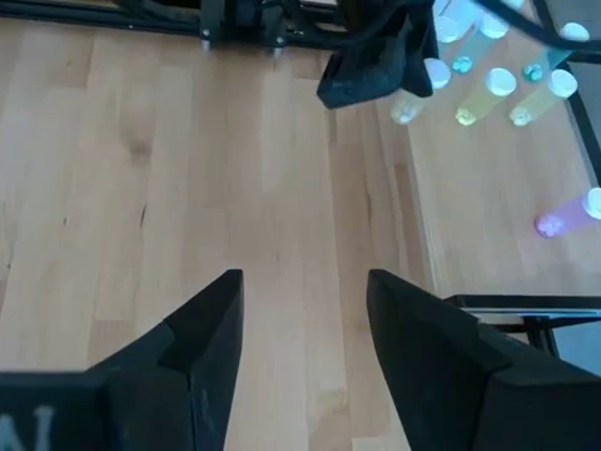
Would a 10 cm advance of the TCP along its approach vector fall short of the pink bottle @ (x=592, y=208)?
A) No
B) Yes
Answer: B
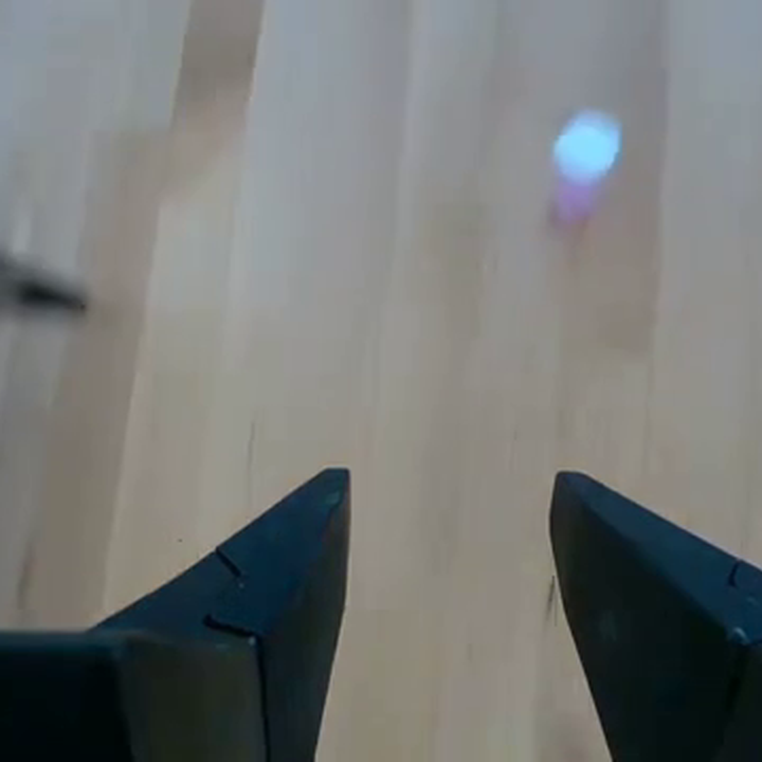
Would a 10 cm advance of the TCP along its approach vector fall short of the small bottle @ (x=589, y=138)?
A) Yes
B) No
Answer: A
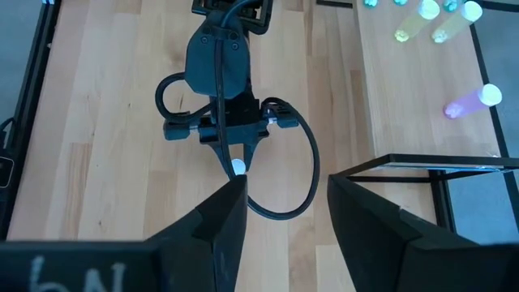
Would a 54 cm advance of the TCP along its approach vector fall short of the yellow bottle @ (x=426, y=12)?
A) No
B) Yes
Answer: A
